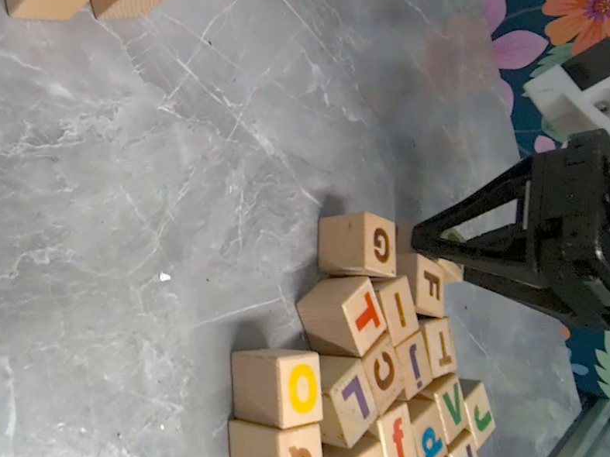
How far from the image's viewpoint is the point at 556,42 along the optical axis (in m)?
0.633

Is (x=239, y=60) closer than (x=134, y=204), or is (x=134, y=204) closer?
(x=134, y=204)

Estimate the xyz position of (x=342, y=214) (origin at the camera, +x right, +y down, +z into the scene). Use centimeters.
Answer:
(1.7, -0.7, 32.3)

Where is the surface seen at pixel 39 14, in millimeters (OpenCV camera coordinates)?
(-105, -83, 188)

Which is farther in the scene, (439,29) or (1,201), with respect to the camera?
(439,29)

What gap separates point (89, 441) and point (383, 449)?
6.30 inches

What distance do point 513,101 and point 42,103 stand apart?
57.2 centimetres

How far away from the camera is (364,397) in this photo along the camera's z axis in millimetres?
291

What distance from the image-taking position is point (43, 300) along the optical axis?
0.595 feet

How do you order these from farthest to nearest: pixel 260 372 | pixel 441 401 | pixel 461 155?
pixel 461 155 > pixel 441 401 > pixel 260 372

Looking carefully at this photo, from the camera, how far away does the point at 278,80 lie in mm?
319

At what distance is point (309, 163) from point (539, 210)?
11.0 cm

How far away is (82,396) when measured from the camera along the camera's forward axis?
0.628ft

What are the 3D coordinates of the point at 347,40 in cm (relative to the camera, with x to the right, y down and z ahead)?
(2.4, -12.0, 38.5)

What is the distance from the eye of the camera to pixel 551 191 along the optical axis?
0.312 metres

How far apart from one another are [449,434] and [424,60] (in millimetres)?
265

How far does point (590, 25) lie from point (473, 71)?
14.1cm

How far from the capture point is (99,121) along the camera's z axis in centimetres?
21.3

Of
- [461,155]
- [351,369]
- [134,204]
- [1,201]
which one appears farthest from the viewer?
[461,155]

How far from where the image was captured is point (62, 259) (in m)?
0.190

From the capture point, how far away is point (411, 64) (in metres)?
0.454

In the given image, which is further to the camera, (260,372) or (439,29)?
(439,29)

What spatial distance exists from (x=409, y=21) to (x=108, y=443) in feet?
1.261
